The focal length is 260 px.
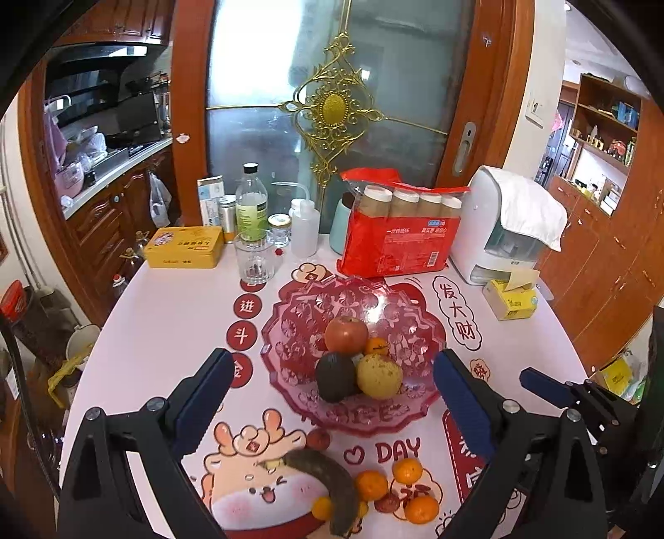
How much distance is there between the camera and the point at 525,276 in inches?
19.35

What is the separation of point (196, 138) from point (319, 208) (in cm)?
38.0

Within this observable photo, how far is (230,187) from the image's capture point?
601 millimetres

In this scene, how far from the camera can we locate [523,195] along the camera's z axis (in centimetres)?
43.0

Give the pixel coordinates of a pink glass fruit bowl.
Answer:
[291,328]

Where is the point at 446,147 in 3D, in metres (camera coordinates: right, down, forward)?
(0.300, -0.347, 0.548)

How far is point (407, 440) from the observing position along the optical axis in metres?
0.311

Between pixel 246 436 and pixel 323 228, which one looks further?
pixel 323 228

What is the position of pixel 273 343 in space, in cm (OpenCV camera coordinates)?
(-8.0, 8.7, 34.6)

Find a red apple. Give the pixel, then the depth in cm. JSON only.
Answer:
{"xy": [345, 334], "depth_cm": 38.1}

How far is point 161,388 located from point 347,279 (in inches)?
14.56

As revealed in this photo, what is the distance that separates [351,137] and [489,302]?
0.529 metres

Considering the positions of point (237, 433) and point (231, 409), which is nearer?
point (237, 433)

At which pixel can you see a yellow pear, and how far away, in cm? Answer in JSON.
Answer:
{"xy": [380, 375], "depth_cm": 32.1}

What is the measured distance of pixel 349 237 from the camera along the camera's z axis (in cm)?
50.8

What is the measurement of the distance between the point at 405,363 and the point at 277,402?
21.1 centimetres

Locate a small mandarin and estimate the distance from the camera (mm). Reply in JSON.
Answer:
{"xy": [377, 346], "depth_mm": 390}

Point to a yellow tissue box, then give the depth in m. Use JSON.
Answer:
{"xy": [513, 299], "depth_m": 0.500}

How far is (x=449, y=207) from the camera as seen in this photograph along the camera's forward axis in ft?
1.693

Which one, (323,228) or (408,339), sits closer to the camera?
(408,339)

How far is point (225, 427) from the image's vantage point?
294 mm

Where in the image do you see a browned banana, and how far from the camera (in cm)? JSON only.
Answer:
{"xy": [328, 481], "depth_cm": 23.4}

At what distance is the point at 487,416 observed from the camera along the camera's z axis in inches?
2.42
